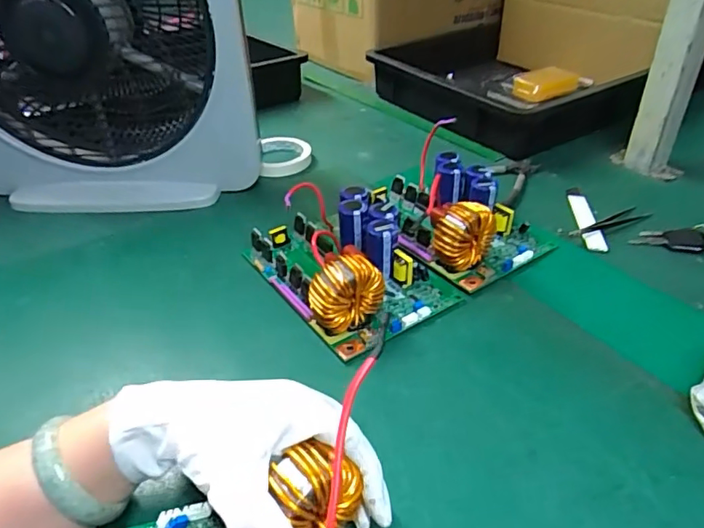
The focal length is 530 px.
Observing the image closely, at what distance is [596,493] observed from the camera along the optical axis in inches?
13.87

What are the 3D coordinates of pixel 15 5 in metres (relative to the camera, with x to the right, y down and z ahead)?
(-0.338, -0.260, 0.537)

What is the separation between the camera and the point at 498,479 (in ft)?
1.193

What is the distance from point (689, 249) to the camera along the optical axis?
563 millimetres

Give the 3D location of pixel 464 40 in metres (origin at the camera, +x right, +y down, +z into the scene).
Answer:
(0.222, -0.442, 1.056)

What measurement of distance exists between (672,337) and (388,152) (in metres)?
0.449

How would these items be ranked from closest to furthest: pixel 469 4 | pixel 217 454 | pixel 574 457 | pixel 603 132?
pixel 217 454, pixel 574 457, pixel 603 132, pixel 469 4

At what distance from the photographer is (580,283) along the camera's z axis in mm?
535

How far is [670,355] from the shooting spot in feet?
1.449

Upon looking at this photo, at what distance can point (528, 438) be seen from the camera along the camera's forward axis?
15.29 inches

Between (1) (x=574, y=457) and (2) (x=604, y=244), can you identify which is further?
(2) (x=604, y=244)

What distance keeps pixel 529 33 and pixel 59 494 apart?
107.7 cm

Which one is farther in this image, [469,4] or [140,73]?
[469,4]

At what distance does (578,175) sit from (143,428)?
0.613 metres

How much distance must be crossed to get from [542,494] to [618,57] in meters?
0.863

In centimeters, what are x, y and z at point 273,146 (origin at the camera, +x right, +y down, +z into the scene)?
(-11.6, -17.3, 78.5)

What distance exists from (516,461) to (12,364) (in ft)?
1.390

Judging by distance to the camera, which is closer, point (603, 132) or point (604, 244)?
point (604, 244)

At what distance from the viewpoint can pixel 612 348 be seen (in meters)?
0.456

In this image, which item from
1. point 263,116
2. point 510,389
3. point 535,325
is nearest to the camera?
point 510,389

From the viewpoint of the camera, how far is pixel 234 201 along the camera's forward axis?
0.688m

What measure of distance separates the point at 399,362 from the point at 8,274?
16.52 inches

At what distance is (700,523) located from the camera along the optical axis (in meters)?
0.330
